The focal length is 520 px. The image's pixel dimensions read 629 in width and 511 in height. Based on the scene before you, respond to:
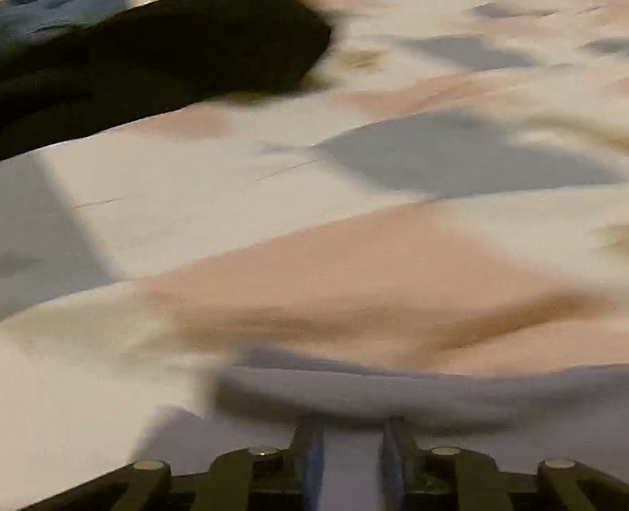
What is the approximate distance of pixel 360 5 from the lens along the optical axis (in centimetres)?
68.6

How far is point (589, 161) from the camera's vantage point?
0.947 feet

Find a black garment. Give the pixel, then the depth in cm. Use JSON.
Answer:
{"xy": [102, 72], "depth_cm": 31.6}

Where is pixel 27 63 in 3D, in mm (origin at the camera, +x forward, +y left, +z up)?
(310, 202, 138)

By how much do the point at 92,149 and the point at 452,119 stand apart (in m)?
0.231

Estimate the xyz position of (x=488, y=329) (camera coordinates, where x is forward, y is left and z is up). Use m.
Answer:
(0.185, -0.064, -0.027)

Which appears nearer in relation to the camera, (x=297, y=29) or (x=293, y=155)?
(x=293, y=155)

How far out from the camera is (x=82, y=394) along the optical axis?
0.181m

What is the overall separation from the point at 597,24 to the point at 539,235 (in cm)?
58.8

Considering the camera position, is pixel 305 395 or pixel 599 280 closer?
pixel 305 395

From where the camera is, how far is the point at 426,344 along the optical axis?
0.184m

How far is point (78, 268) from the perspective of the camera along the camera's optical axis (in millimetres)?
226

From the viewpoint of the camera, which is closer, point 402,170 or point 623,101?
point 402,170

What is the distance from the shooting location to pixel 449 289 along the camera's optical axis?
7.81 inches

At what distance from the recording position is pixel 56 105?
304mm

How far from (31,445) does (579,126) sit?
385mm

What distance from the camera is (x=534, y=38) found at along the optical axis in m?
0.559

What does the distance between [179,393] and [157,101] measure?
0.221 meters
